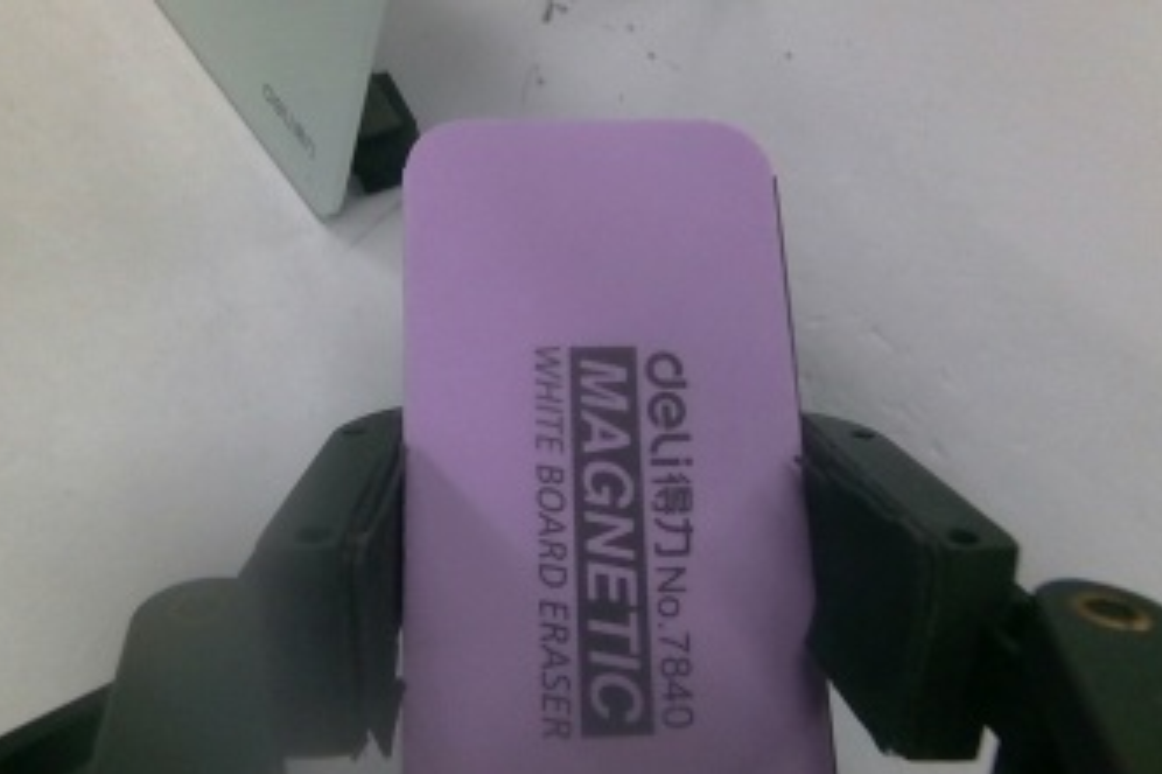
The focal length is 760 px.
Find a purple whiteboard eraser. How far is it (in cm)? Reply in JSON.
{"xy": [617, 716], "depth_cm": 8.2}
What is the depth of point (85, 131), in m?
0.180
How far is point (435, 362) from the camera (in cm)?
8.6
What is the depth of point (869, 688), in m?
0.076
